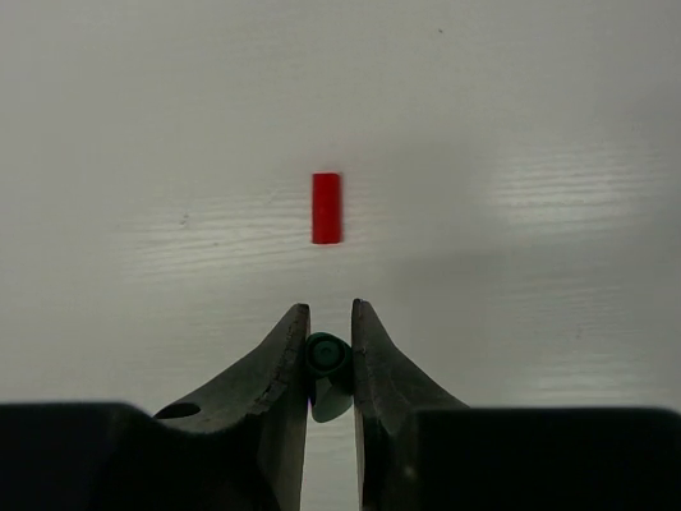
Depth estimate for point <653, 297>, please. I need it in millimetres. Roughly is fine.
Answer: About 198 millimeters from the camera.
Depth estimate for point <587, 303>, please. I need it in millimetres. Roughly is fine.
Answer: About 204 millimeters from the camera.
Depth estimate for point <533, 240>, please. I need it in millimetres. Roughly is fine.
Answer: About 206 millimeters from the camera.
